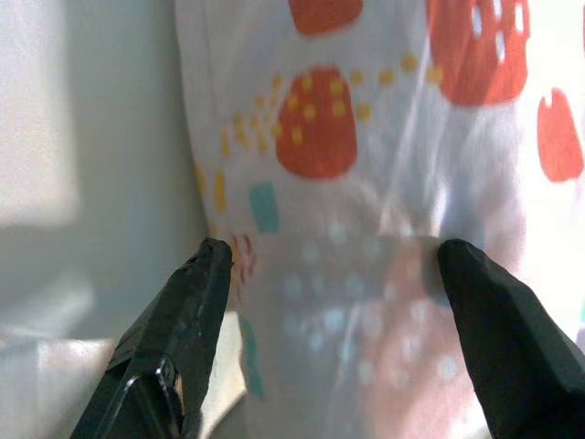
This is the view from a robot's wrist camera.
* **which farther the surface at (281, 354) or the surface at (175, 284):** The surface at (281, 354).
* **dist the surface at (207, 364) to the surface at (175, 284):** 2.0cm.
* **z offset the surface at (88, 152) from the surface at (238, 15):** 2.8cm.
